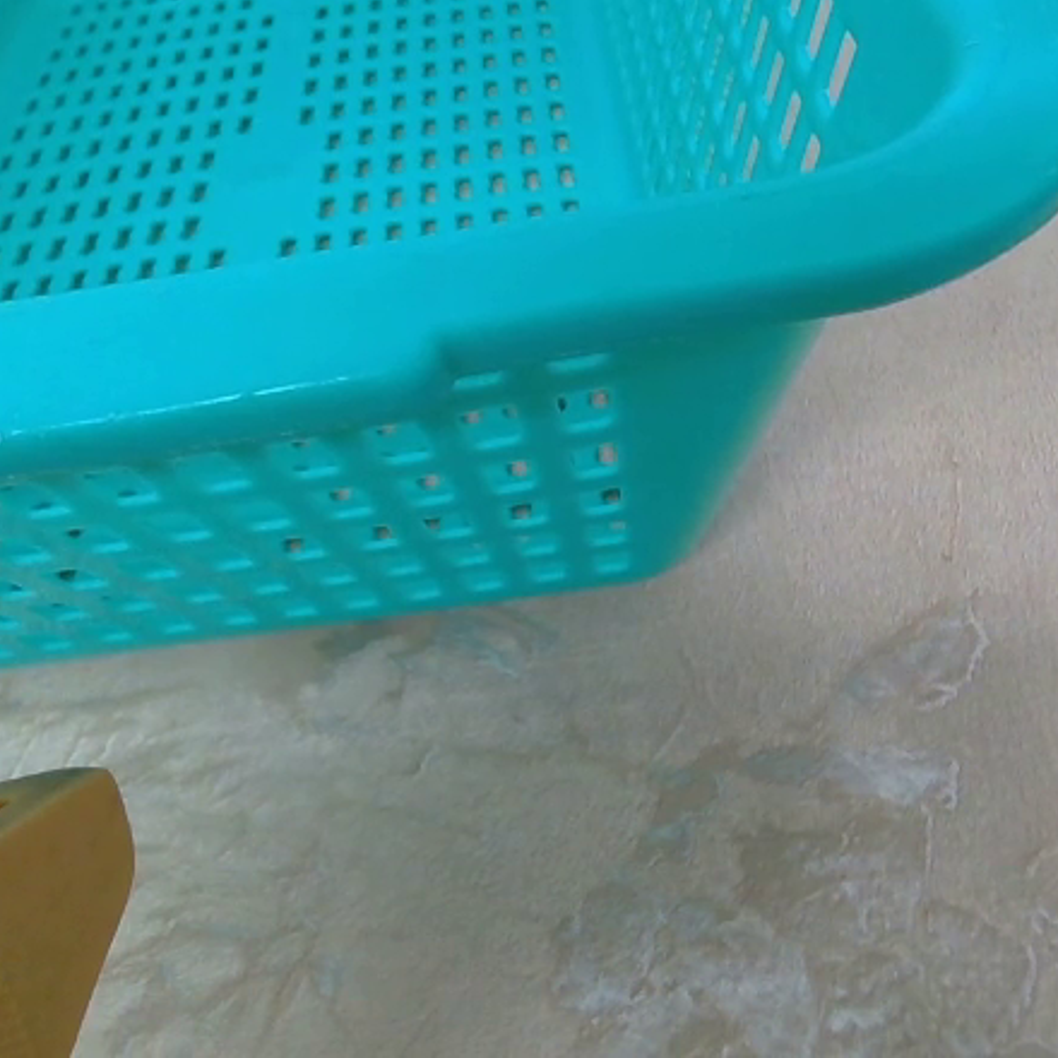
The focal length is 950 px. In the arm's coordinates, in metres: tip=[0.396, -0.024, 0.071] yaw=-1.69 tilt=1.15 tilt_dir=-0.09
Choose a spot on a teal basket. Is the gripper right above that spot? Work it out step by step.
Teal basket: at (313, 263)
Going straight down, the gripper lands at: (631, 951)
Offset right in the image: about -0.018 m
Offset up in the image: about 0.026 m
Image right, in the arm's axes = (cos(yaw), sin(yaw)) = (cos(-1.69), sin(-1.69)) = (-0.119, -0.993)
Image up, in the arm's axes = (-sin(yaw), cos(yaw)) = (0.993, -0.119)
Move = offset right * image right + offset up * image up = -0.018 * (-0.119, -0.993) + 0.026 * (0.993, -0.119) = (0.028, 0.015) m
New position = tip + move = (0.396, -0.024) + (0.028, 0.015) = (0.424, -0.009) m
Length of the move = sqrt(0.028^2 + 0.015^2) = 0.032 m
Lined up (within 0.02 m)? 0.032 >= 0.02, so no
